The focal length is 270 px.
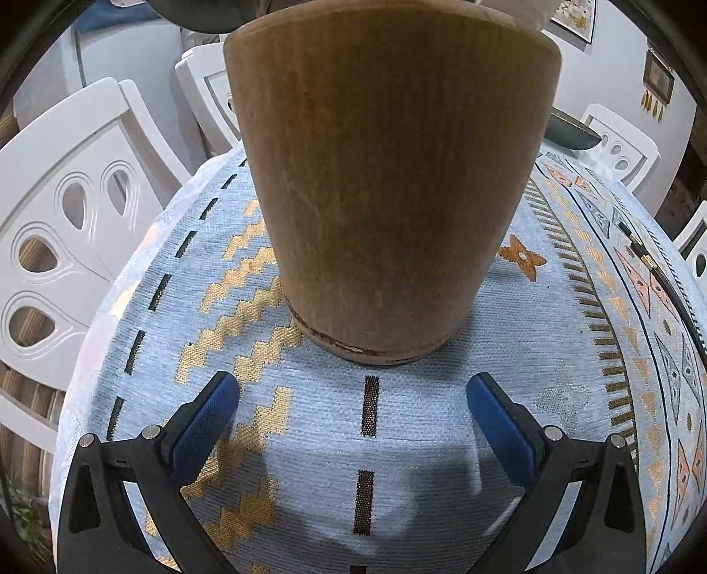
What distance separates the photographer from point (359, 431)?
10.6 cm

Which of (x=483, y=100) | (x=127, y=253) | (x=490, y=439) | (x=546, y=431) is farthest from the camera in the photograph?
(x=127, y=253)

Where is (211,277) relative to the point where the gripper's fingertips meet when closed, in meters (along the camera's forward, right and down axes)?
(0.021, -0.085, -0.046)

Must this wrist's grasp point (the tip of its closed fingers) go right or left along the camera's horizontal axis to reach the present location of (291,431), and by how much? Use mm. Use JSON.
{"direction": "left", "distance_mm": 25}

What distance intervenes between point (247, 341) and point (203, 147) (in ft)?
1.341

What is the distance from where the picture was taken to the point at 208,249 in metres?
0.166

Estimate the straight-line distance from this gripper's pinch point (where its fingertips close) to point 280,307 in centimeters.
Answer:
4.8

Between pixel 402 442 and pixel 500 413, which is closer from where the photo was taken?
pixel 500 413

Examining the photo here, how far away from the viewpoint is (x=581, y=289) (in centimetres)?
15.5

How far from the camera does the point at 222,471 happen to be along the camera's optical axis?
0.090 m

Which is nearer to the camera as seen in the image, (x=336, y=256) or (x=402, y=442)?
(x=336, y=256)

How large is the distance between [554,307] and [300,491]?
18.3 centimetres

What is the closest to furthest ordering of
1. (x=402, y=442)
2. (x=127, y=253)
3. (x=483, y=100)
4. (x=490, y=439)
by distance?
(x=483, y=100)
(x=490, y=439)
(x=402, y=442)
(x=127, y=253)

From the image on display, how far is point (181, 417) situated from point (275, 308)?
3.13 inches

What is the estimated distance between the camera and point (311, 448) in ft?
0.332

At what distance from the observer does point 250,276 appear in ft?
0.501

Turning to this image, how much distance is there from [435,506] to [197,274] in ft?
0.592

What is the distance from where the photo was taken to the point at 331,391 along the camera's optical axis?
117 mm

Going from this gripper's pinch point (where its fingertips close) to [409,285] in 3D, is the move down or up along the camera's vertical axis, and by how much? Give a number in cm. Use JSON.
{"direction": "up", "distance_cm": 3.8}

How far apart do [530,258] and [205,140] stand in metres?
0.480

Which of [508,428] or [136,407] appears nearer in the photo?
[508,428]

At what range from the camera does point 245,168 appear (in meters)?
0.237

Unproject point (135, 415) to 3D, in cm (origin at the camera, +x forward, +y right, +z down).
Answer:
(9.9, -11.3, 6.3)

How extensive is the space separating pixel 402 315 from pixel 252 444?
0.084 metres

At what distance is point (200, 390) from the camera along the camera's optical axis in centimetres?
11.2

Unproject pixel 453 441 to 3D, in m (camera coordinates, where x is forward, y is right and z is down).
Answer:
(0.103, 0.046, 0.065)

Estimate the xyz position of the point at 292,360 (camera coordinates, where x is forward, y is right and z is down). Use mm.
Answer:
(126, -28, 31)
